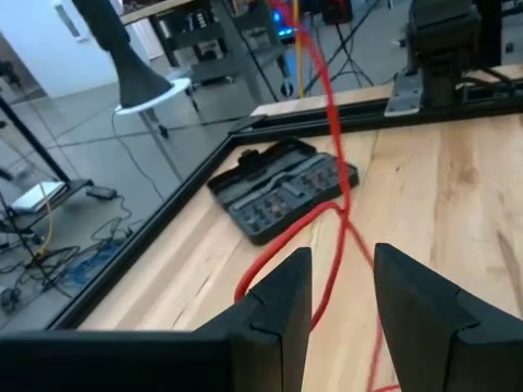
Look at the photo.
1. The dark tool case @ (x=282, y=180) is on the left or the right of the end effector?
Left
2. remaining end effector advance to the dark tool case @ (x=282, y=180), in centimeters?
34.6 centimeters
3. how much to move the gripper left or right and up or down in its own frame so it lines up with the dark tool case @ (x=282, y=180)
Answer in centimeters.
Left by 5.4 centimeters, down by 7.9 centimeters
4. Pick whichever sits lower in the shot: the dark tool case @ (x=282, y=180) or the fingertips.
The fingertips
